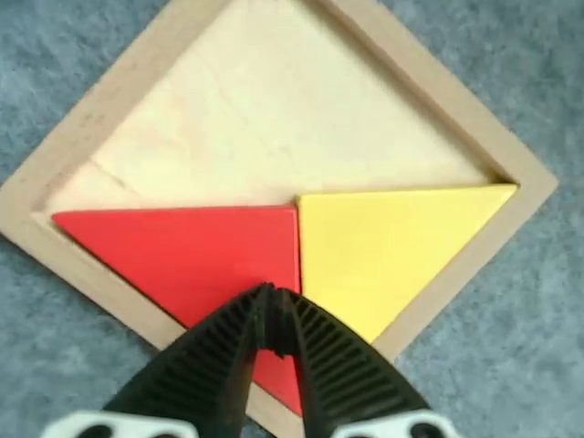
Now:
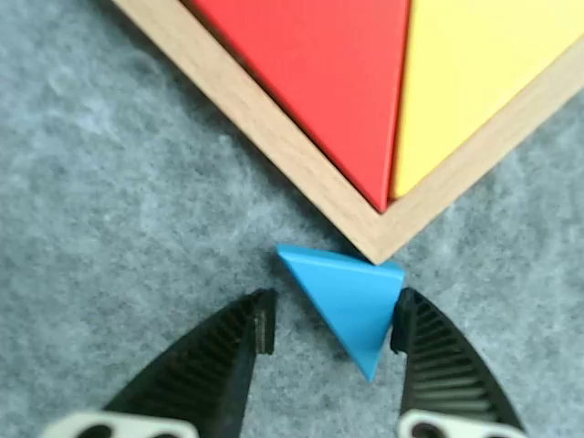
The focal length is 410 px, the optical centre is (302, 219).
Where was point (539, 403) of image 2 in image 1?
out of view
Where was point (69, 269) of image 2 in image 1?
out of view
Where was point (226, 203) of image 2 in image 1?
hidden
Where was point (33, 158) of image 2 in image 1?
[24, 397]
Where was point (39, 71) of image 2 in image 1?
[29, 335]
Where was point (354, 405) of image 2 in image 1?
out of view
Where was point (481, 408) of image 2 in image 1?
on the gripper
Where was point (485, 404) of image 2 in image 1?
on the gripper
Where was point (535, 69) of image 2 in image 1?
[399, 306]
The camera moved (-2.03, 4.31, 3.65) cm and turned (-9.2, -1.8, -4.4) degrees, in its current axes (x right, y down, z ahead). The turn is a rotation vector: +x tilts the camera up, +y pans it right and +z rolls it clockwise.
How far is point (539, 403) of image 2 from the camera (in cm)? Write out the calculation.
Match in image 1: out of view, so can't triangulate
Estimated depth ≈ 13.2 cm
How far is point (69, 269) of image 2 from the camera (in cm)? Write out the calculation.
Match in image 1: out of view, so can't triangulate
Estimated depth ≈ 11.1 cm
